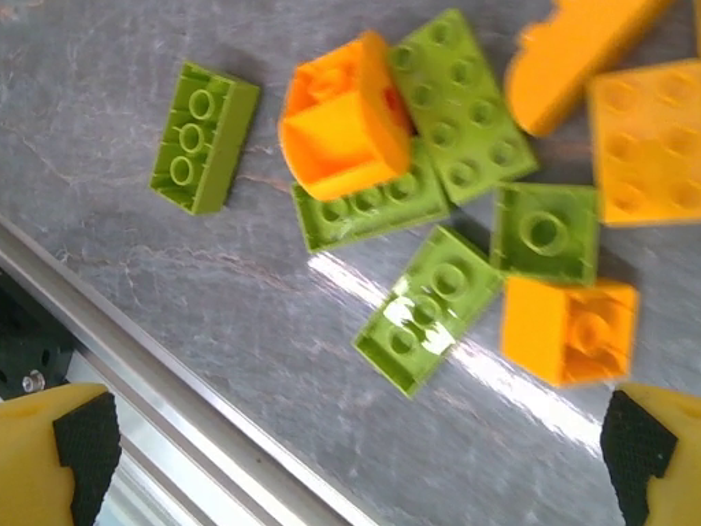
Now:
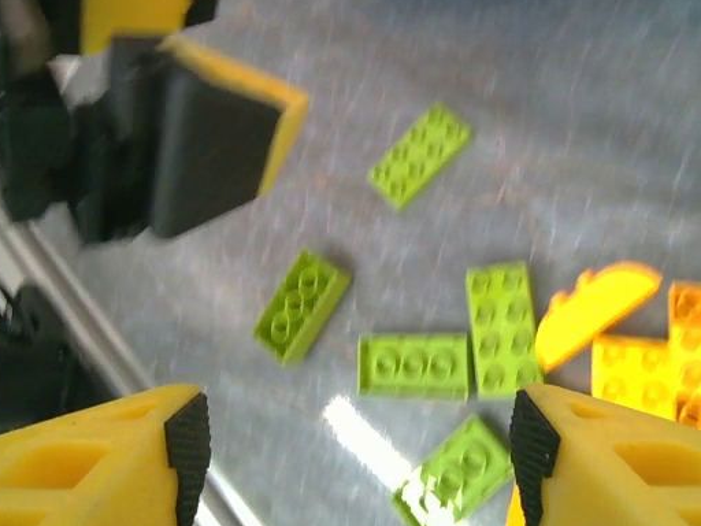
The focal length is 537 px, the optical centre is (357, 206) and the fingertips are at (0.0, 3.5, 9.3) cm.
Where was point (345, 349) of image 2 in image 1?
[272, 179]
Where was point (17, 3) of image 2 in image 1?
out of view
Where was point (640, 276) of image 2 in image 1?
out of view
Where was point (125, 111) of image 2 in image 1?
out of view
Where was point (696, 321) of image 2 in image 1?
out of view
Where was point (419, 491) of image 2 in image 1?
[390, 326]
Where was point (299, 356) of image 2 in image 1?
[215, 199]
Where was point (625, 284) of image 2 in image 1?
out of view
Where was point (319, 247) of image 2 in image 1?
[214, 60]
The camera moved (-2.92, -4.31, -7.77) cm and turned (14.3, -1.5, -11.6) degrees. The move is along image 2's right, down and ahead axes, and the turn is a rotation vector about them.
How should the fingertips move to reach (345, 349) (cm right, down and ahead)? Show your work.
Same point in image 1: (272, 179)
Lens distortion: small
Without the rotation = (272, 179) rotated by (-14.3, 1.5, 11.6) degrees = (279, 298)
Parallax in x = 279 - 345 = -66 px
Pixels from centre = 279 - 357 = -78 px
Depth = (focal length × move right - pixels from centre × move ahead) / parallax = (537 × (-2.92) - (-78) × (-7.77)) / (-66) = (-1568.04 - 606.06) / (-66) = -2174.1 / (-66) = 32.9 cm
Right of the camera = (x - centre x) × depth / focal length = (345 - 357) × 32.9 / 537 = -0.7 cm
Down from the camera = (y - centre y) × depth / focal length = (349 - 206) × 32.9 / 537 = 8.8 cm
From the fingertips = (right, down, depth) - fingertips = (-0.7, 8.8, 32.9) - (0.0, 3.5, 9.3) = (-0.7, 5.3, 23.6) cm
Between the fingers? no
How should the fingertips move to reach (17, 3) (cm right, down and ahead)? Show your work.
Same point in image 1: out of view, so can't triangulate
Depth ≈ 13.8 cm
Right of the camera ≈ -8.9 cm
Down from the camera ≈ -5.3 cm
From the fingertips = (right, down, depth) - fingertips = (-8.9, -5.3, 13.8) - (0.0, 3.5, 9.3) = (-8.9, -8.8, 4.5) cm
Between the fingers? no
